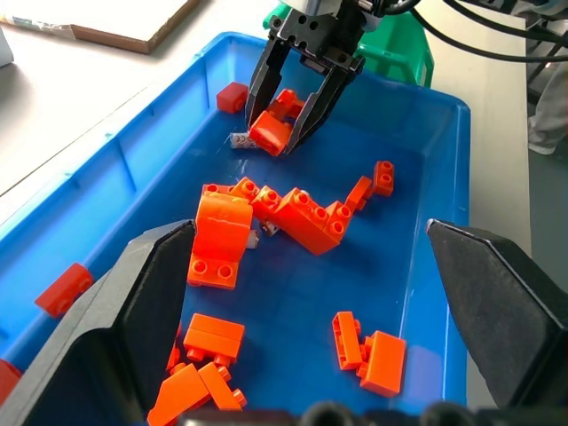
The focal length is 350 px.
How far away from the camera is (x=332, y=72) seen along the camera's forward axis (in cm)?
24.4

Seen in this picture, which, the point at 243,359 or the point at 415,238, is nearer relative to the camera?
the point at 243,359

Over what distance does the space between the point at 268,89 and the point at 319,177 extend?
8.2 cm

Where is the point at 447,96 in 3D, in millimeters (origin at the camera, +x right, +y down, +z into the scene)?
(133, -96, 285)

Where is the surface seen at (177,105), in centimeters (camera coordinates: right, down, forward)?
(-7.8, -8.0, 25.8)

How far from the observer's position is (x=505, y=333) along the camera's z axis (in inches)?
2.63

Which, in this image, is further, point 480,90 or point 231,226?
point 480,90

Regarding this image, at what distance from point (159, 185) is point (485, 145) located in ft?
0.999

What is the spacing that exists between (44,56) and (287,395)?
391 millimetres

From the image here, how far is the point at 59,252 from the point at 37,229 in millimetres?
21

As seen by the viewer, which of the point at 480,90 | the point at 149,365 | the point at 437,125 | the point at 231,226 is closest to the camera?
the point at 149,365

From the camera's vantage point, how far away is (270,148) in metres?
0.274

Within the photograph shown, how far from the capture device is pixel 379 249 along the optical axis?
9.65 inches

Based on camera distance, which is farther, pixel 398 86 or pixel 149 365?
pixel 398 86

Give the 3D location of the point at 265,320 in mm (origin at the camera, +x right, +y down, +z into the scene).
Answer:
(-10, 62, 205)

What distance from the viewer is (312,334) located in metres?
0.204

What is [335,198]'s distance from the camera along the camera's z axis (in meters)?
0.268

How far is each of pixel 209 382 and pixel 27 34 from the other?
413 millimetres

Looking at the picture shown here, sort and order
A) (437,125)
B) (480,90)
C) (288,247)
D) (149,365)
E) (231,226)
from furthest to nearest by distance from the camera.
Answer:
(480,90) > (437,125) > (288,247) > (231,226) > (149,365)

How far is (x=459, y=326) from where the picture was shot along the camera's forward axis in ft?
0.274

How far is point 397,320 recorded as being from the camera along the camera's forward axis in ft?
0.705

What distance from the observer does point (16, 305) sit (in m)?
0.171

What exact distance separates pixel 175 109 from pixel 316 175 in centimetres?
11.7
